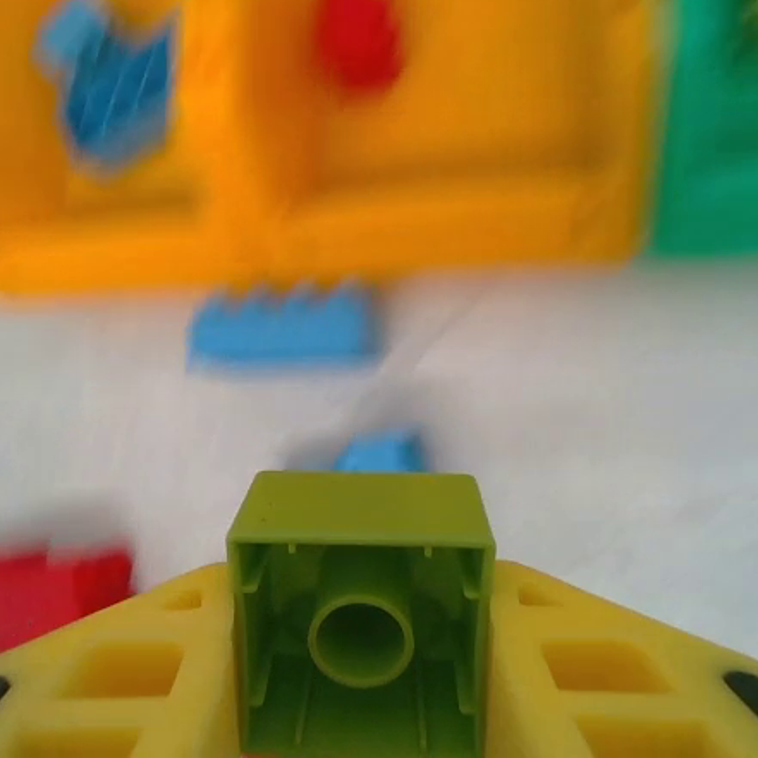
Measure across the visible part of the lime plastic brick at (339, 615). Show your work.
Actual size ≈ 2.8 cm
Opposite edges: (236, 615), (487, 615)
Size in pixels = 487 - 236 = 251 px
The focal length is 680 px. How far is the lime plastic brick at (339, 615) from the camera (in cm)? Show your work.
Depth = focal length * actual size / size in pixels = 680 * 2.8 / 251 = 7.6 cm
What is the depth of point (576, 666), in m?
0.07
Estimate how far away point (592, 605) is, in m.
0.08
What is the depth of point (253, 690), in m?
0.07
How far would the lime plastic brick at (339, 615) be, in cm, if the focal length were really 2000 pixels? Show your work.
Depth = focal length * actual size / size in pixels = 2000 * 2.8 / 251 = 22.3 cm
